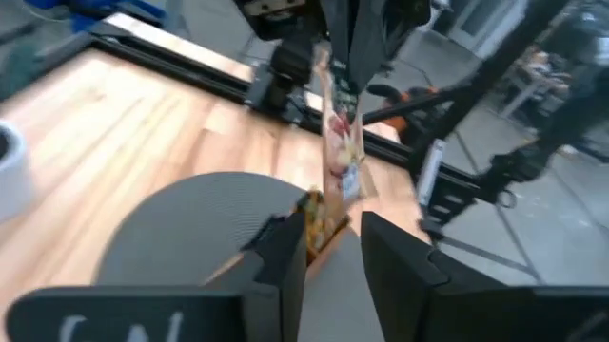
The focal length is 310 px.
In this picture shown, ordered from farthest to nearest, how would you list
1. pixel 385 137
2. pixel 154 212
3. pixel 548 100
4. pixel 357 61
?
pixel 548 100 → pixel 385 137 → pixel 154 212 → pixel 357 61

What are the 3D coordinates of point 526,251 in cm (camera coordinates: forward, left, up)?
(235.6, -169.7, -59.9)

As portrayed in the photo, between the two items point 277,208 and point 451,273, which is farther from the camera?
point 277,208

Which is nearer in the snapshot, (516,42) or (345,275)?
(345,275)

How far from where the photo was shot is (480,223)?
2.36 meters

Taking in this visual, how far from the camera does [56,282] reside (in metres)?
0.31

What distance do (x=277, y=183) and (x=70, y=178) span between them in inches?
11.41

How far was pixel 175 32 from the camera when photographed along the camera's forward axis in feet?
7.00

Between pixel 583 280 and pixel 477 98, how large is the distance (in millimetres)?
2746

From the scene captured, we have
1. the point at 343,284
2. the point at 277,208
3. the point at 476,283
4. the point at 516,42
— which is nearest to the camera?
the point at 476,283

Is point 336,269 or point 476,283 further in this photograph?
point 336,269

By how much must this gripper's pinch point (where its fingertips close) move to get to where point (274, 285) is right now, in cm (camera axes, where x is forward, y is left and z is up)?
(-5.1, 1.6, -0.2)

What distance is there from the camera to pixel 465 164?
9.894 feet

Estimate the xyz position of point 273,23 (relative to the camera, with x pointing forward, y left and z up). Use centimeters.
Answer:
(23.7, 2.6, 11.6)

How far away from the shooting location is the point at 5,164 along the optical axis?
0.29 metres

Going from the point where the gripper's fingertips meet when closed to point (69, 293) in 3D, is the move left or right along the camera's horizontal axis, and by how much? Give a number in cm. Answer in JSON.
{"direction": "left", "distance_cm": 3.7}

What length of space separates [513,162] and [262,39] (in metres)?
0.74

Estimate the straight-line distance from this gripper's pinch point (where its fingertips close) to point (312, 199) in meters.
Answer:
0.33

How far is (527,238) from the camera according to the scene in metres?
2.50

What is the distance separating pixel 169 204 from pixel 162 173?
2.40 inches

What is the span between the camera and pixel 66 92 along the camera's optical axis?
48.3cm

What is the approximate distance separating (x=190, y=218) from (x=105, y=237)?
100mm

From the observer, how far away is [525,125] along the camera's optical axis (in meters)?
4.71

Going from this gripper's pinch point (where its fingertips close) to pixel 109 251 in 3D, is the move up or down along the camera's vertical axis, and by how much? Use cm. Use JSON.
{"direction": "down", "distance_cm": 6.9}

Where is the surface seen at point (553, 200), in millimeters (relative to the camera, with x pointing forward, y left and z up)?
(3319, -2683, -295)

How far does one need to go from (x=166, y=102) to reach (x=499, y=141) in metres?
4.33

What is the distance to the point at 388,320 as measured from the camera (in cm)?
8.1
